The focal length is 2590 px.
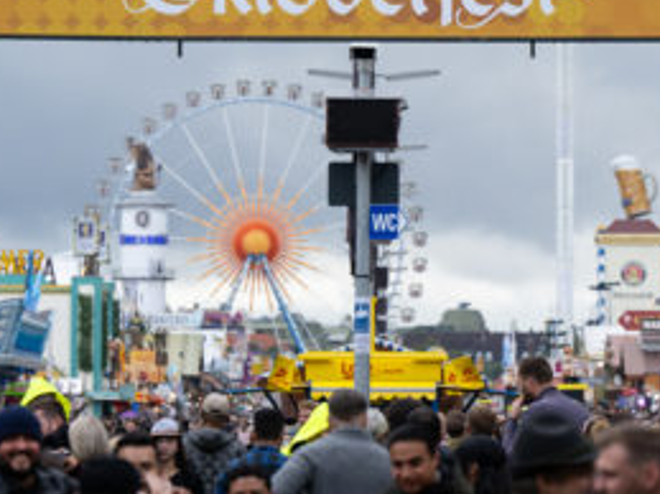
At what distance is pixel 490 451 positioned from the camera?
12.9 meters

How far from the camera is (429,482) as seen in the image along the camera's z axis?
35.4 ft

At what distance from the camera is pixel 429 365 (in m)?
32.5

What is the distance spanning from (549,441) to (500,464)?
15.2ft

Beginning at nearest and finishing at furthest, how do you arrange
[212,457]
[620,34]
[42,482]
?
[42,482], [212,457], [620,34]

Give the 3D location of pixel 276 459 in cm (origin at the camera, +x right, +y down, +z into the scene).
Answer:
(-29, 116, 1416)

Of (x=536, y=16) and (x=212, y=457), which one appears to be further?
(x=536, y=16)

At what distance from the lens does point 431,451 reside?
10.7 meters

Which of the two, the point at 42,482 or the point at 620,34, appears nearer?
the point at 42,482

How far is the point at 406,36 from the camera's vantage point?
62.5ft

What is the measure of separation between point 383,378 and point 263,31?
13743 millimetres

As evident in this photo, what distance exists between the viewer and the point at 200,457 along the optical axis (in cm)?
1509

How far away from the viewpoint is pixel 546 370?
49.0 ft

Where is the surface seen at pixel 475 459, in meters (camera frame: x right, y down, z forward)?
(0.72, 1.05, 12.84)

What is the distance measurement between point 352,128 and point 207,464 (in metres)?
4.06

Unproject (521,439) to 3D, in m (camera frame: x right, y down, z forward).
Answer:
(0.61, 0.61, 8.30)

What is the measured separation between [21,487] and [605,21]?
909cm

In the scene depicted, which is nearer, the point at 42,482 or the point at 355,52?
the point at 42,482

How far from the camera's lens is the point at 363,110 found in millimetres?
18433

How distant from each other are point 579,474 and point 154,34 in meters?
11.4

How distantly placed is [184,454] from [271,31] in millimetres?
5296

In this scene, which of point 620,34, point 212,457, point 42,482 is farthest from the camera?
point 620,34

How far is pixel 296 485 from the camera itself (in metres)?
12.2
